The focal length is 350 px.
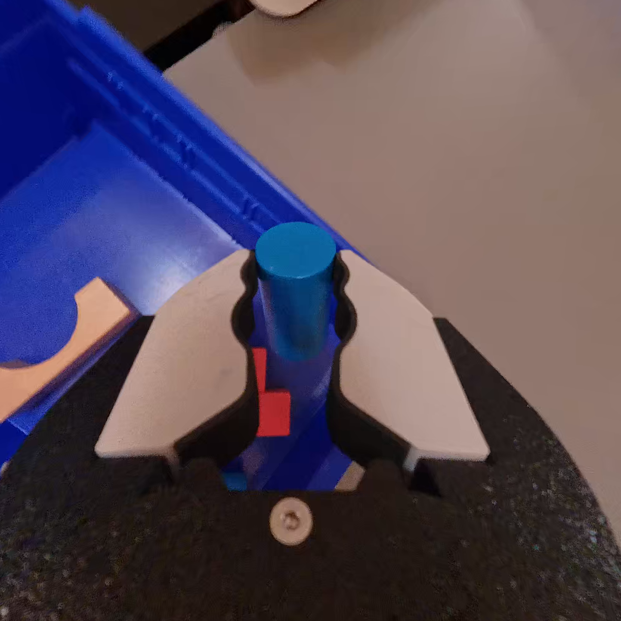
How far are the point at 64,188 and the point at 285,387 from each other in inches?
8.30

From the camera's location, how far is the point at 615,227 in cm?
35.6

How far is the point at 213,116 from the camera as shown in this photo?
0.256 metres

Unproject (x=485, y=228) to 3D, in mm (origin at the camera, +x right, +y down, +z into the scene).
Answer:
(157, -77, 317)

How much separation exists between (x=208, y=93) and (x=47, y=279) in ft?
0.594

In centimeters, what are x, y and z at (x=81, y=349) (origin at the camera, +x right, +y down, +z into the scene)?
(-13.6, 2.2, 20.1)

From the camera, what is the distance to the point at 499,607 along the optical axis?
0.046 metres

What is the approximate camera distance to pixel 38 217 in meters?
0.221

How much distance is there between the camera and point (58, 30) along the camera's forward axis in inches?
6.40

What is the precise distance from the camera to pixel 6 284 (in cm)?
21.6

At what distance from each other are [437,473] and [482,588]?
1.7 centimetres

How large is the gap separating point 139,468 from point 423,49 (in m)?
0.388

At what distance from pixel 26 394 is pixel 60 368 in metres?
0.021

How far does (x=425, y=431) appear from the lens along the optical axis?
0.223 feet

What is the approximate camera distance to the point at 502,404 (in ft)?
0.241

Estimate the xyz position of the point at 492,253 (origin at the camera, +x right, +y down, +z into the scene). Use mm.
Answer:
(163, -54, 318)

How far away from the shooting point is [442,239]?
0.306 metres
